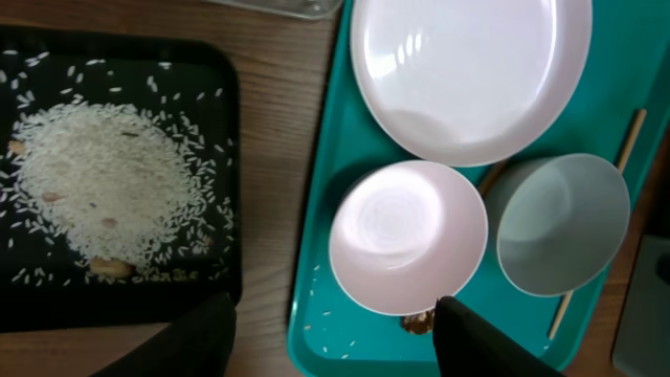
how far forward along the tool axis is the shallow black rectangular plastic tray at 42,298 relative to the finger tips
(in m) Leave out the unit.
0.117
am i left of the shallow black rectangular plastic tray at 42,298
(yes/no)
No
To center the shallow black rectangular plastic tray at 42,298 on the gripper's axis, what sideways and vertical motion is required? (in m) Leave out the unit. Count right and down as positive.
-0.217, 0.110
